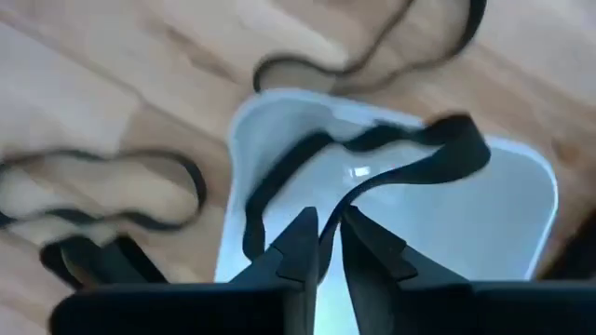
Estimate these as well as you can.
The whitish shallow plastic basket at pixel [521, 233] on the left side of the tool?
no
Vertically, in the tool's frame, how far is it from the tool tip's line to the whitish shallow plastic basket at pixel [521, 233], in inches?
2.4 inches down
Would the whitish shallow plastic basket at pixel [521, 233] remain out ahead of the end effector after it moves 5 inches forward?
no
